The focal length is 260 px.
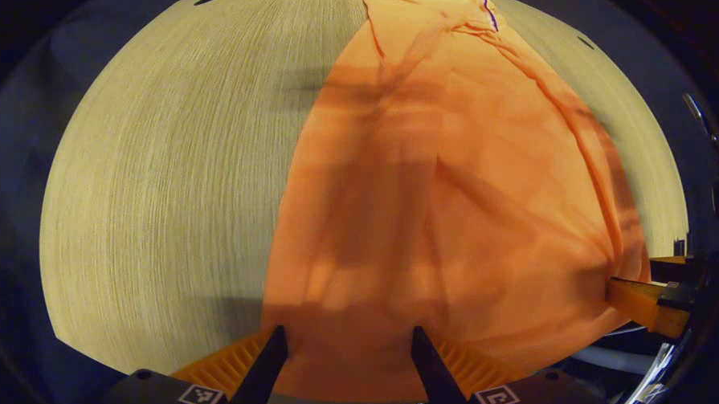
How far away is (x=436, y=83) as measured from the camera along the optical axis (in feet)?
0.613

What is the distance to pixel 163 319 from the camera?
0.131 metres

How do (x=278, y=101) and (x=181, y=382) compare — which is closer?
(x=181, y=382)

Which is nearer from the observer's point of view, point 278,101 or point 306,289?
point 306,289

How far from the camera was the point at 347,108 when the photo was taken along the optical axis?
17.7cm

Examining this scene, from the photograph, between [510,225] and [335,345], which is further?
[510,225]

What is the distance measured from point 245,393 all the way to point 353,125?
18.5cm

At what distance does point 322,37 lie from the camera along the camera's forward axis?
0.204 metres

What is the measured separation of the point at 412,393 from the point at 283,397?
9.2 centimetres

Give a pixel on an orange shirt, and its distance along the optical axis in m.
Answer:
(444,199), 0.164 m

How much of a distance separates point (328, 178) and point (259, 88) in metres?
0.112

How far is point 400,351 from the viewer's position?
0.441 ft

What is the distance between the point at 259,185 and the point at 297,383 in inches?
6.06

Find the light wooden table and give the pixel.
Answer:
(171, 175)

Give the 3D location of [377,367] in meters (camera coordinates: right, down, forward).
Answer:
(0.013, 0.118, 0.131)

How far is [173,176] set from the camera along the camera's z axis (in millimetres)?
159

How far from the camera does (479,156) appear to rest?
0.170 m

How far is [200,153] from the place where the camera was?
16.5cm

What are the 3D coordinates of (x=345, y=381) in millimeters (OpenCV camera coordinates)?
(-8, 130, 127)
